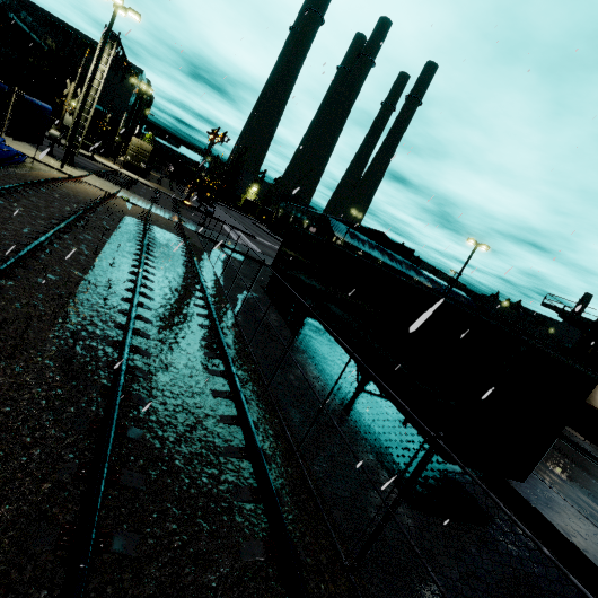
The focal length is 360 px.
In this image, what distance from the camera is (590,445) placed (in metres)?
23.4

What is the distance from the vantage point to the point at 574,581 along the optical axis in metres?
2.64

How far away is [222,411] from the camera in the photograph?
20.3 ft

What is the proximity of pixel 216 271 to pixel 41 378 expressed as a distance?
12.4 m

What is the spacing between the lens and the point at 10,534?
2.96 meters

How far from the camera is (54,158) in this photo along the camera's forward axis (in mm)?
24832

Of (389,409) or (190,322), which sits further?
(389,409)

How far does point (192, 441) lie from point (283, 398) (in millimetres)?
3919

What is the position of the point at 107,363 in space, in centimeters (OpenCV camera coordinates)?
(-306, 105, 570)

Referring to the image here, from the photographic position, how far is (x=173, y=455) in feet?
15.3

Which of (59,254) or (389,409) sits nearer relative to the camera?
(59,254)

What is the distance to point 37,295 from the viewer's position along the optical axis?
22.4 feet

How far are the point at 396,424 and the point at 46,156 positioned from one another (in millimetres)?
27154

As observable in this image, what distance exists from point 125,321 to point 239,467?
420 centimetres

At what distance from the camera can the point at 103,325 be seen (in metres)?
6.94

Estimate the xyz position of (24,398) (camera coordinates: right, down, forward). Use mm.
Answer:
(-3456, 1262, 4440)

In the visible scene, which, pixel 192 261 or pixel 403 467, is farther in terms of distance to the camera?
pixel 192 261

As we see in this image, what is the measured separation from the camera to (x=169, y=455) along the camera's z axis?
463 centimetres

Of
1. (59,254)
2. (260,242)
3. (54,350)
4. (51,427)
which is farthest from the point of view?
(260,242)

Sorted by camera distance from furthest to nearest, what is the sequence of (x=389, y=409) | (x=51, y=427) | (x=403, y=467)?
(x=389, y=409) > (x=403, y=467) > (x=51, y=427)

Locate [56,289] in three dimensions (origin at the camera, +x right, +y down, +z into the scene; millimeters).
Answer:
(-5076, -191, 7491)

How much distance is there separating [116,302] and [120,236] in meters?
7.16

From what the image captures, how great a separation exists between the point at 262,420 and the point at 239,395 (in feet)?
2.04
